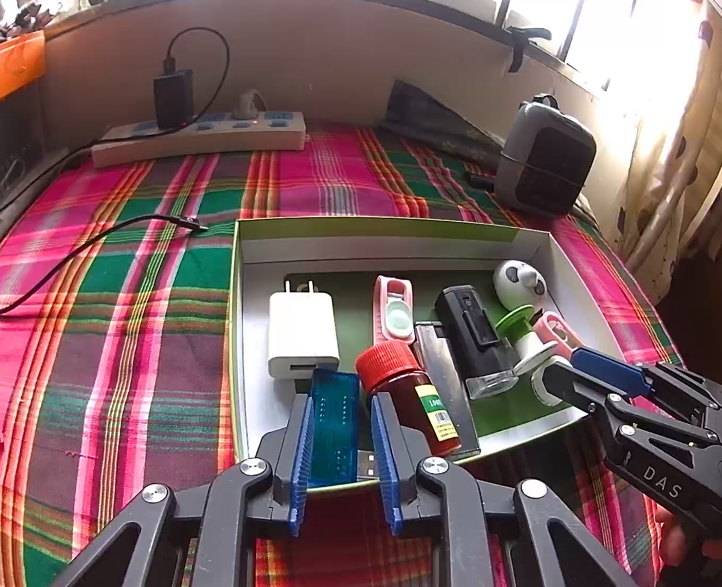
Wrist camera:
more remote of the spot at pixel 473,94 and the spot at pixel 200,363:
The spot at pixel 473,94.
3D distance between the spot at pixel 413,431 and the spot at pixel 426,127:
17.3 inches.
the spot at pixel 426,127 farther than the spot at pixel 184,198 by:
7.1 inches.
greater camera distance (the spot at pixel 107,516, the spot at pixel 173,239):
The spot at pixel 173,239.
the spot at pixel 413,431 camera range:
3.8 inches.
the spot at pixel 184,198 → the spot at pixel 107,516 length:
9.5 inches.
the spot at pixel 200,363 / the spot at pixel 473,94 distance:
19.8 inches.
